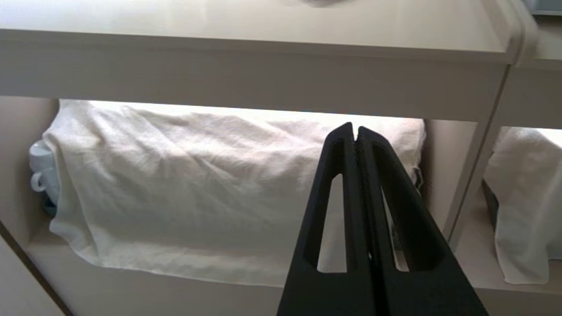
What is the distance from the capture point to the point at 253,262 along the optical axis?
862 mm

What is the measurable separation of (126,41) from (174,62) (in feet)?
0.193

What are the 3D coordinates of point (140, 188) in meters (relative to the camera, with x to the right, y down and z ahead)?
(-0.275, 0.061, 0.888)

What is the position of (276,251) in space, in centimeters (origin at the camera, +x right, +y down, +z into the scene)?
(-0.6, 18.3, 85.9)

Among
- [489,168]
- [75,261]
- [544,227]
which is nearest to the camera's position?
[544,227]

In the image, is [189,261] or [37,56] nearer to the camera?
[37,56]

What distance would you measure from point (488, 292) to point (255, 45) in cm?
65.0

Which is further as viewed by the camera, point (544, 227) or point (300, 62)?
point (544, 227)

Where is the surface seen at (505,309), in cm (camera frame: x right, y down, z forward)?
(45.0, 30.4, 83.5)

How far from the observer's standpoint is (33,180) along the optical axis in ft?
2.881

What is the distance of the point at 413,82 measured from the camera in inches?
20.17

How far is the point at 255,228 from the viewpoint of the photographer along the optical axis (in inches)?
33.78

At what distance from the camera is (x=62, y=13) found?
1.896ft

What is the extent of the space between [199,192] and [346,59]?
1.519ft

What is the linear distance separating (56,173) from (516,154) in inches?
34.99

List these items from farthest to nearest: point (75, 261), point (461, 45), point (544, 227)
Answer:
point (75, 261), point (544, 227), point (461, 45)

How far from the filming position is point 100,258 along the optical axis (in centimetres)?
90.1

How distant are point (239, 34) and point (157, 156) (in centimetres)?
41.9

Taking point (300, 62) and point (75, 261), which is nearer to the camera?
point (300, 62)

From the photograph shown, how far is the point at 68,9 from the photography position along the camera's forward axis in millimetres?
585

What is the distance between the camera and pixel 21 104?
88.4 cm

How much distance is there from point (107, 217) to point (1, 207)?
0.600 feet

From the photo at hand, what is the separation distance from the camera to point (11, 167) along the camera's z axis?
2.871 ft
